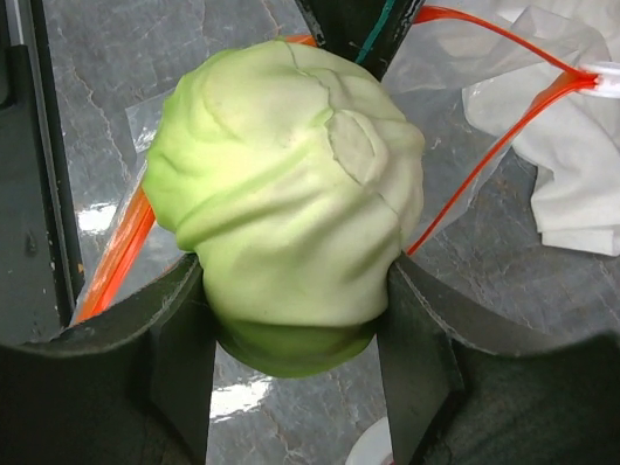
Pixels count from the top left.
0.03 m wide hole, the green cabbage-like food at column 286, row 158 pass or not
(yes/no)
No.
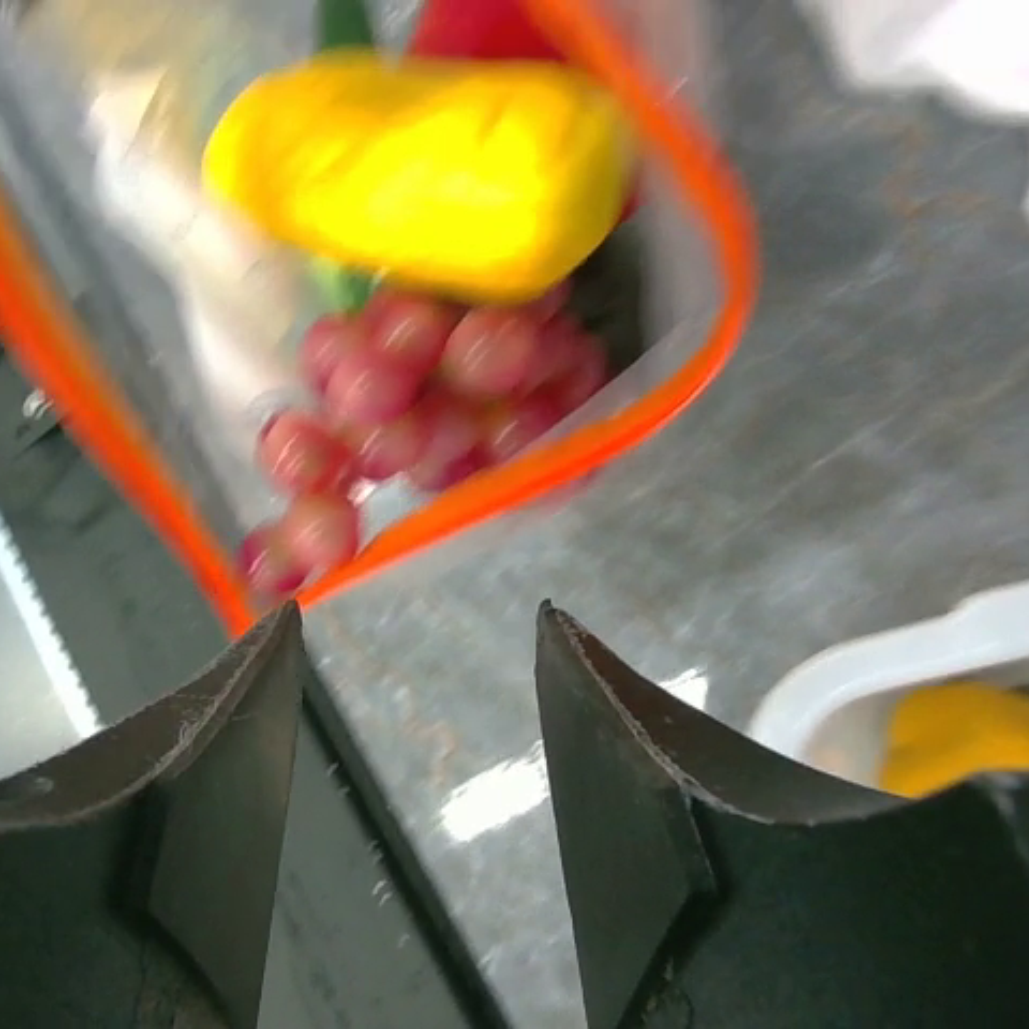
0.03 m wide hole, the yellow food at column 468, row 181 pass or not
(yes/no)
No.
